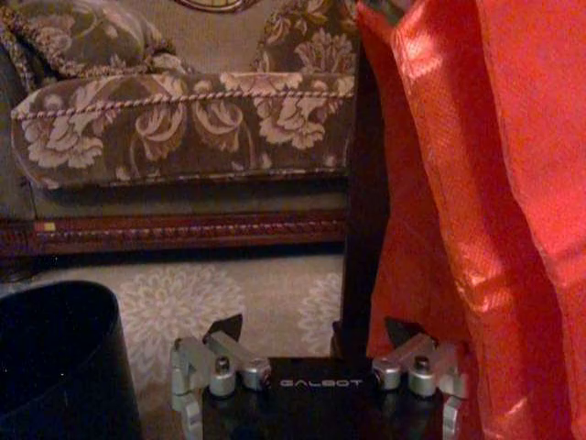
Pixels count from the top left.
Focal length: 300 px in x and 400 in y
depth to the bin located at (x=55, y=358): 49.0 centimeters
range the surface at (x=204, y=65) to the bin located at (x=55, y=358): 128.2 centimeters
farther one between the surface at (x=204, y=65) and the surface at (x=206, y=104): The surface at (x=204, y=65)
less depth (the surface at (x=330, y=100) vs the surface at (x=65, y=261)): The surface at (x=330, y=100)
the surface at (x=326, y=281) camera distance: 98.7 centimeters
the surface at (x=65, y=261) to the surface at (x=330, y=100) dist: 99.8 centimeters
